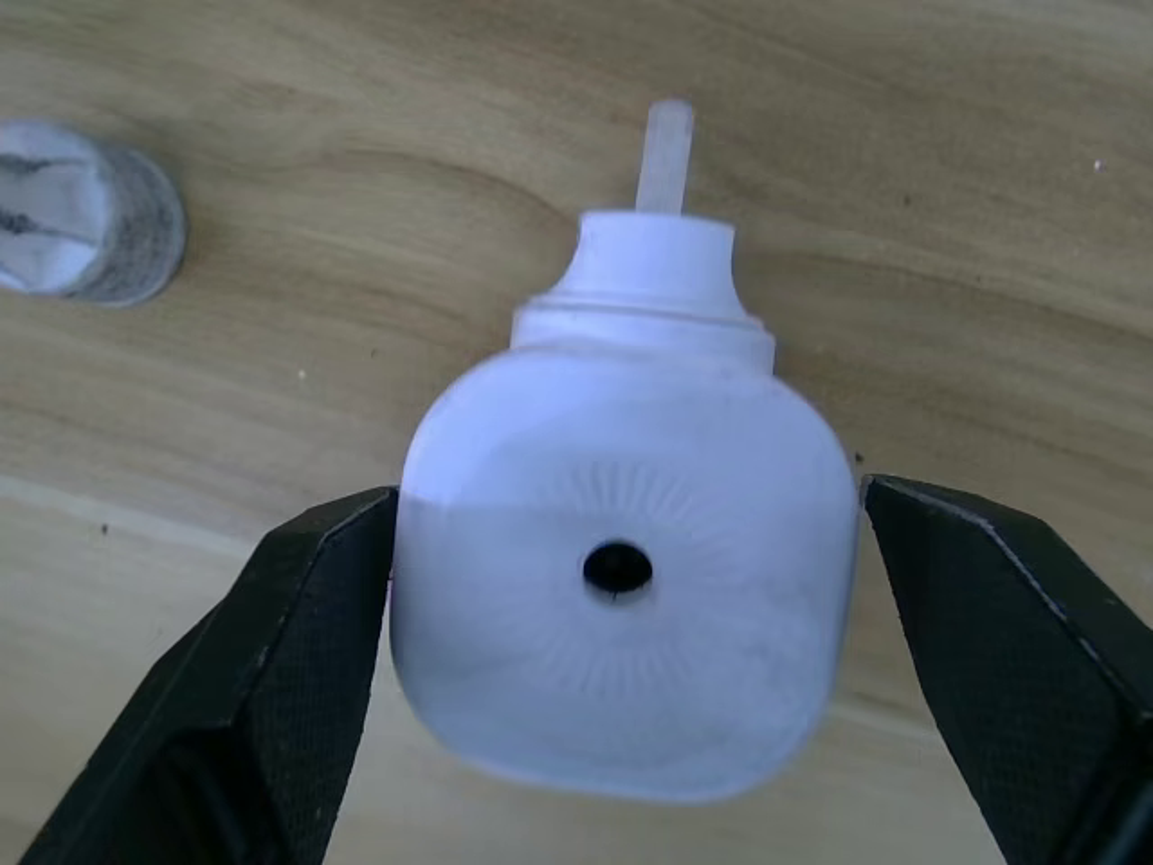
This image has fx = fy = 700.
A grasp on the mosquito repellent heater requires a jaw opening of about 0.053m.
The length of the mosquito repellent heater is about 0.096m.
